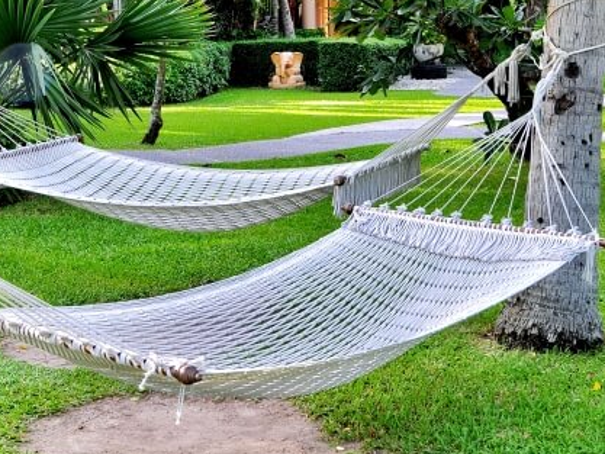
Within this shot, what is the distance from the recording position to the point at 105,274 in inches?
197

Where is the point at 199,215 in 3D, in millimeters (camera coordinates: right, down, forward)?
(-358, -40, 3752)

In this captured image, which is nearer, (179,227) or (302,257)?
(302,257)

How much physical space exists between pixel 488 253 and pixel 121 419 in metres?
1.26

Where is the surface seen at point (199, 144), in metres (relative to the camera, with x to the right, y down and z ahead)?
(-0.87, -0.70, 9.09)

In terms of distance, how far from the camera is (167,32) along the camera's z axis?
6199 mm

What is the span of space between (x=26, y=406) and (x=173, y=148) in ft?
18.1

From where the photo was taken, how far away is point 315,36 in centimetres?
1703

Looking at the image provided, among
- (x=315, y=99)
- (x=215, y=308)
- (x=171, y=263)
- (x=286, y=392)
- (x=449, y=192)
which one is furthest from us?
(x=315, y=99)

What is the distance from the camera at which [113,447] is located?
10.4 ft

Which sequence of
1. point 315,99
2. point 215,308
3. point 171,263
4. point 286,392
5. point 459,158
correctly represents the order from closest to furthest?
1. point 286,392
2. point 215,308
3. point 459,158
4. point 171,263
5. point 315,99

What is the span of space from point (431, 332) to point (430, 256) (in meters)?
0.76

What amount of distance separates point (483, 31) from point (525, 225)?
9.49 feet

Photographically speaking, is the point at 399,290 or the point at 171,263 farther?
the point at 171,263

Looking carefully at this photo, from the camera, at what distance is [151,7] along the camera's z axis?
6182 millimetres

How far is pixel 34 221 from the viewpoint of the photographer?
6308 millimetres

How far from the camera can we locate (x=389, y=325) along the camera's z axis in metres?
2.72

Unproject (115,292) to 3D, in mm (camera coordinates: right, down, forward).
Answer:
(-812, 283, 4678)

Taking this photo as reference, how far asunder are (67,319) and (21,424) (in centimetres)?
87

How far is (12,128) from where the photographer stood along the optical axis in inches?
209

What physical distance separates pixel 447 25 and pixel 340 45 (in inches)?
367

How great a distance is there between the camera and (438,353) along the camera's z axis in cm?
397

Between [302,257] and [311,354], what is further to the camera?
[302,257]
